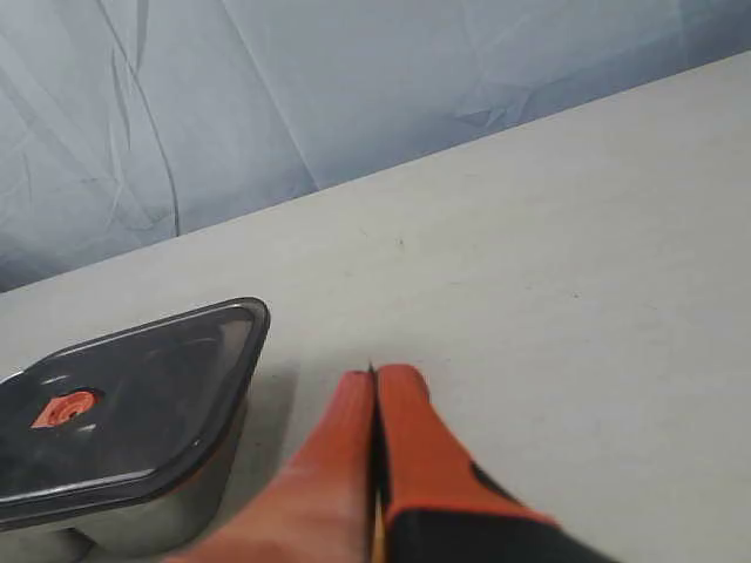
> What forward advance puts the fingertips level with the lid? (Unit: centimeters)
19.4 centimeters
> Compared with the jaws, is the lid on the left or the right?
left
